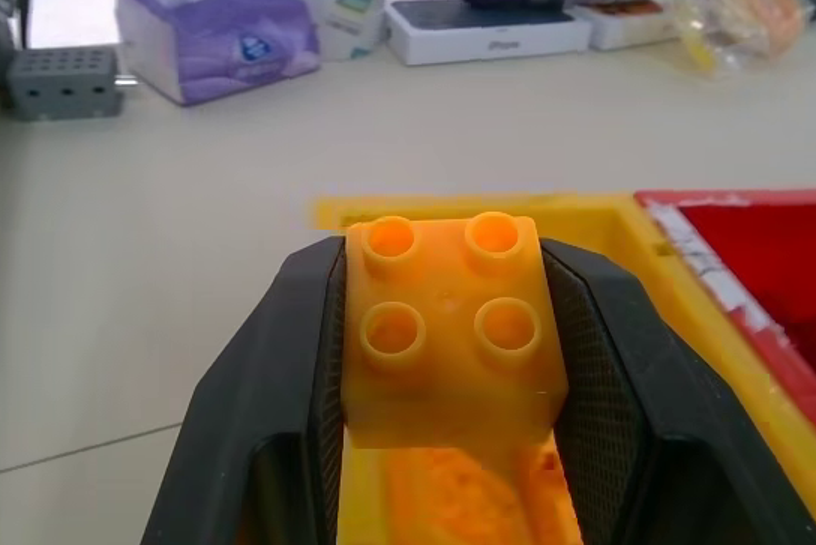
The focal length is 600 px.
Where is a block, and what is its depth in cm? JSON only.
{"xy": [453, 359], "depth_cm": 8.0}
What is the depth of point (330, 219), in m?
0.189
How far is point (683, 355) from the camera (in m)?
0.066
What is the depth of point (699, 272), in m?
0.187
